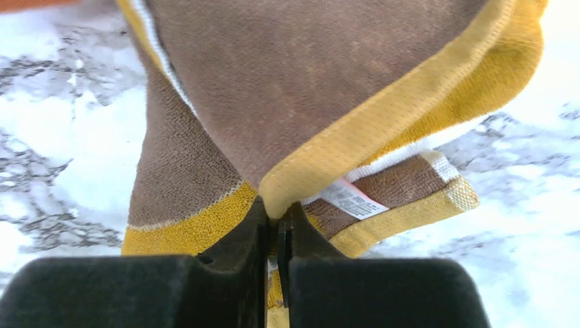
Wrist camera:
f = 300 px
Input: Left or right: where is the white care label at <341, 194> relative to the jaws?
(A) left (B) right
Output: (B) right
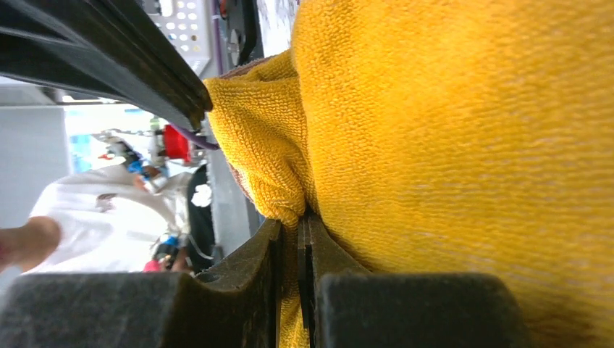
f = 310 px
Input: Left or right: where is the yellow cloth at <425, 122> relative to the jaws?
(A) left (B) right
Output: (B) right
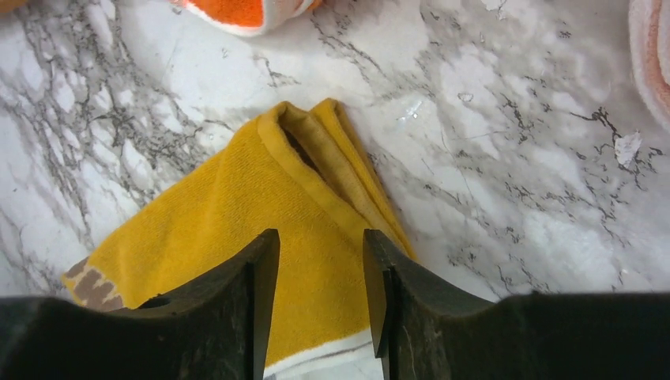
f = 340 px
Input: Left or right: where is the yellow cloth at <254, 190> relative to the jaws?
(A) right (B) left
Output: (B) left
